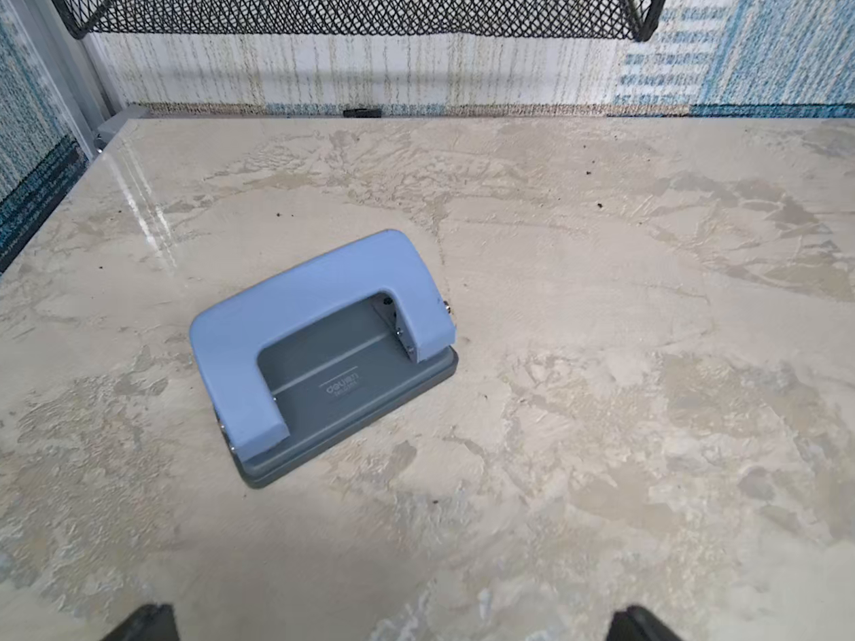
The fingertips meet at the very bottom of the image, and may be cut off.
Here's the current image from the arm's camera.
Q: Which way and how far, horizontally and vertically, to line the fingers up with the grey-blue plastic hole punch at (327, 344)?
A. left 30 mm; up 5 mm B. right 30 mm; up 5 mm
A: A
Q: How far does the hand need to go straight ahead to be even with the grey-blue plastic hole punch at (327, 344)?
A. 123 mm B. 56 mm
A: A
